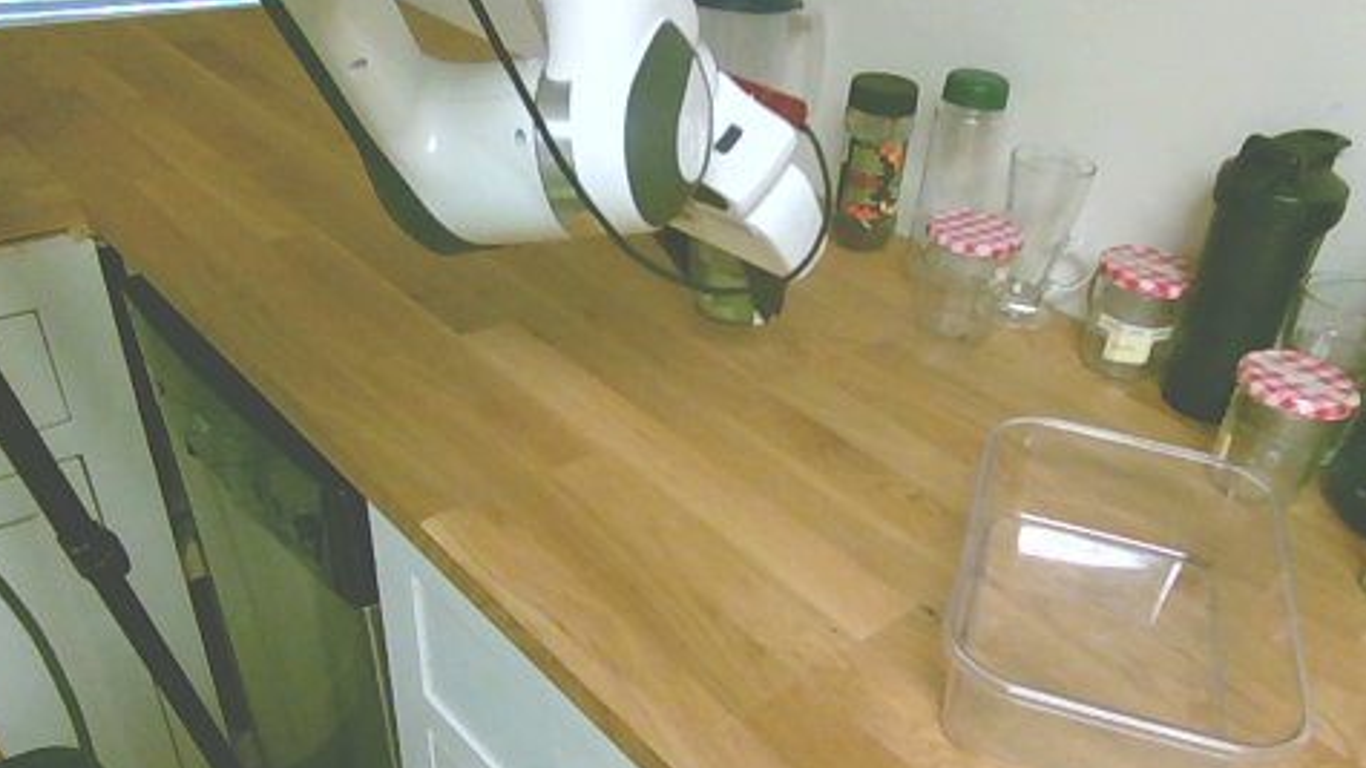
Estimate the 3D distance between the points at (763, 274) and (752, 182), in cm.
13.0
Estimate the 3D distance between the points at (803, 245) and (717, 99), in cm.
10.8
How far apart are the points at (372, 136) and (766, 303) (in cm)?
34.1
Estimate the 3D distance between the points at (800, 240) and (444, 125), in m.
0.24
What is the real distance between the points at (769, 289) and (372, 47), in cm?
36.4
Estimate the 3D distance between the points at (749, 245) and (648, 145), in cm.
18.7
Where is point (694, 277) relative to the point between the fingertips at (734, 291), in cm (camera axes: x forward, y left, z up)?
0.4, 3.2, 1.2
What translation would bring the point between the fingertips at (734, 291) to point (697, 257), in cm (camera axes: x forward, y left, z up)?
-0.6, 2.9, 2.6
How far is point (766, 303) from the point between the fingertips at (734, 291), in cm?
5.3
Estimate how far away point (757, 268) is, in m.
0.80
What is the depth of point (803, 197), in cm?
72.5
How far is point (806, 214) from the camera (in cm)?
73.3
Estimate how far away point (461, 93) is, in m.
0.60
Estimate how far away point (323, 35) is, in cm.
51.7
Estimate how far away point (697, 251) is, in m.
0.89
